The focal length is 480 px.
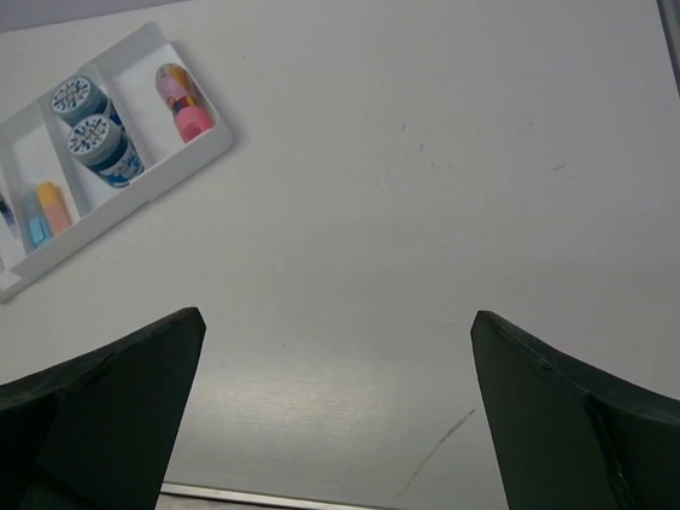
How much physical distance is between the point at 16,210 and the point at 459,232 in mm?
567

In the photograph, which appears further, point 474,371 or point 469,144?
point 469,144

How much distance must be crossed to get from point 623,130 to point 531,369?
0.48m

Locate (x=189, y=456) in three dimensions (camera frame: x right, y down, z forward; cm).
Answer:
(-14.6, 19.5, 45.8)

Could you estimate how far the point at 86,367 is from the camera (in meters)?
0.10

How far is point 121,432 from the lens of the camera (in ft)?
0.33

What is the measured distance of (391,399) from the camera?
0.43 metres

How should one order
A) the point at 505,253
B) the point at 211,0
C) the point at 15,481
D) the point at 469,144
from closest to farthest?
the point at 15,481 → the point at 505,253 → the point at 469,144 → the point at 211,0

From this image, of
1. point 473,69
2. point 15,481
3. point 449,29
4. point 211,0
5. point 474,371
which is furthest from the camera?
point 211,0

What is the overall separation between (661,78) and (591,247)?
217 millimetres

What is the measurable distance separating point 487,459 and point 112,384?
36.7 centimetres

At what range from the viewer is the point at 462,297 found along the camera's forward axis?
0.45 metres

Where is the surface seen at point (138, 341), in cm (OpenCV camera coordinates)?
(-4.8, 2.1, 11.3)

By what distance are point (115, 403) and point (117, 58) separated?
0.76 m

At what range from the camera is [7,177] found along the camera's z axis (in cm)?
66.5

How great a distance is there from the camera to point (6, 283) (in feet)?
2.01

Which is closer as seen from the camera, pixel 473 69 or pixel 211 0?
pixel 473 69

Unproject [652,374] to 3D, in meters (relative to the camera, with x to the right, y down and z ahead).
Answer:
(0.260, 0.099, 0.381)

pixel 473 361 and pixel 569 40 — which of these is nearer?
pixel 473 361

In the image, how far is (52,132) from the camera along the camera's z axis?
2.253 feet

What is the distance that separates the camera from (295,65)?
0.64 m

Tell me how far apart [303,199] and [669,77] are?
41.6 centimetres

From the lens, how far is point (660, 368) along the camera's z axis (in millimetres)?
381
